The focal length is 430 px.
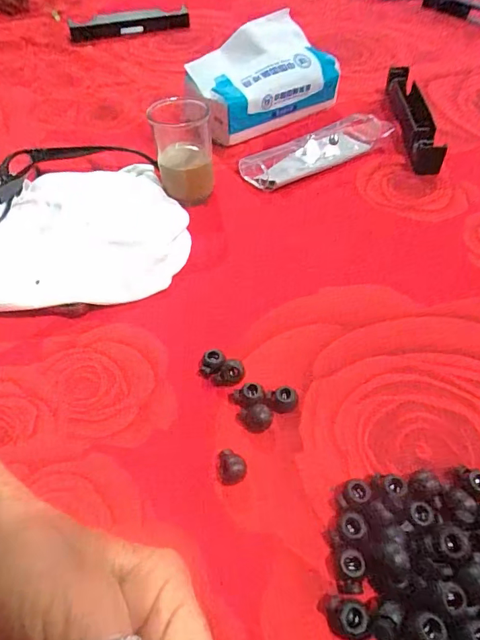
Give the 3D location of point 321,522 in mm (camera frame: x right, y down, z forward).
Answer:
(43, 107, 229)

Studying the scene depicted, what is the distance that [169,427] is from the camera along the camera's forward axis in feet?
0.880

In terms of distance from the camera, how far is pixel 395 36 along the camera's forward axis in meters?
0.665

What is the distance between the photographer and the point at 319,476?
24.5 cm

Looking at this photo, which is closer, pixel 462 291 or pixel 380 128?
pixel 462 291

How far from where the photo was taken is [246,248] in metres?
0.369

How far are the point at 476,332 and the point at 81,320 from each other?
0.921 feet

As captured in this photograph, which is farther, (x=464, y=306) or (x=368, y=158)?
(x=368, y=158)

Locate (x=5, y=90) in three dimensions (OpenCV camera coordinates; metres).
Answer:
(-0.316, -0.308, 0.584)

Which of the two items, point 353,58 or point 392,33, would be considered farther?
point 392,33

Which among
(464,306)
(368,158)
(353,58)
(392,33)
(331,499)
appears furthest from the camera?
(392,33)

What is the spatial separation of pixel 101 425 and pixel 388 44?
2.208ft

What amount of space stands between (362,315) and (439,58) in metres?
0.481

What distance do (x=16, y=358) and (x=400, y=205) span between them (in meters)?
0.339

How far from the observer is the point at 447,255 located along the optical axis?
0.349 metres

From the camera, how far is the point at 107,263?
13.03 inches

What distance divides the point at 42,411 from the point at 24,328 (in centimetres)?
7.5

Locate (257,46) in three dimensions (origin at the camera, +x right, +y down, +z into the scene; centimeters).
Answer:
(1.8, -29.0, 46.1)

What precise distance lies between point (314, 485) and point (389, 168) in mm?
322

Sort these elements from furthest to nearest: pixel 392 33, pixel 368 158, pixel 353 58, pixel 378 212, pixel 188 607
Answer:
pixel 392 33, pixel 353 58, pixel 368 158, pixel 378 212, pixel 188 607

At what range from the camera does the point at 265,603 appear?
20.8cm

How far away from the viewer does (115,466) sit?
0.253 metres

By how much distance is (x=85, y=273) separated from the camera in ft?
1.067
